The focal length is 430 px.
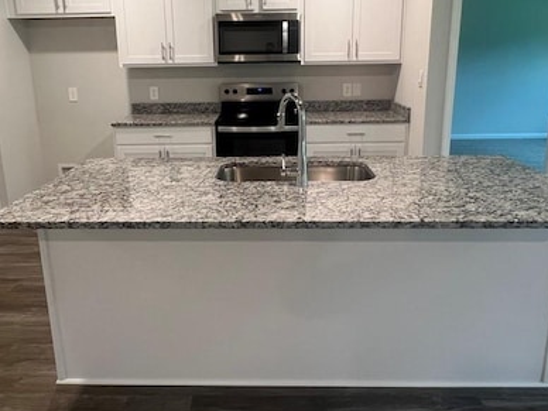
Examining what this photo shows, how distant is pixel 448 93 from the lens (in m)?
3.25

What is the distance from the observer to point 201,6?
3.60 meters

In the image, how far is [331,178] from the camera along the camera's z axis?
2280 mm

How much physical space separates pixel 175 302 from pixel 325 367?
725 mm

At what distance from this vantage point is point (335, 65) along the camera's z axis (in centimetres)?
406

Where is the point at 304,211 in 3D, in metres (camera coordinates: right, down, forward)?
(0.11, 0.01, 1.62)

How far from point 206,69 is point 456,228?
315 centimetres

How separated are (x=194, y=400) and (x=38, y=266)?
176 centimetres

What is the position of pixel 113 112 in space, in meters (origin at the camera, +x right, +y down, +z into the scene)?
(-1.65, -0.96, 4.23)

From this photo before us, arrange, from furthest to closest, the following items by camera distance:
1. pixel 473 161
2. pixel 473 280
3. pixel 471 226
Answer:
pixel 473 161 > pixel 473 280 > pixel 471 226

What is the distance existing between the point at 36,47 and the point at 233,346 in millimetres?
3670

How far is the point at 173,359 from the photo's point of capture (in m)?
1.98

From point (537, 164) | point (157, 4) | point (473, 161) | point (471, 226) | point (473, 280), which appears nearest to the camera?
point (471, 226)

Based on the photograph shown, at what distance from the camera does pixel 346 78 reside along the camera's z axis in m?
4.11

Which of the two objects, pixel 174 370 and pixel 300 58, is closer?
pixel 174 370

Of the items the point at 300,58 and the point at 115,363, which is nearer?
the point at 115,363

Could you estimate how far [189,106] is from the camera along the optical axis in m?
4.19

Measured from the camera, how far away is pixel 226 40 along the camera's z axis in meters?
3.62

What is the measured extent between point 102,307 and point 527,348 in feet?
6.06

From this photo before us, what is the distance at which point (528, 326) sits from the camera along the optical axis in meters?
1.93

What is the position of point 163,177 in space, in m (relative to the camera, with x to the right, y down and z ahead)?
(-0.54, -0.14, 2.04)

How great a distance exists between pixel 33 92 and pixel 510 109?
22.6 ft

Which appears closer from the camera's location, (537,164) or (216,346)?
(216,346)
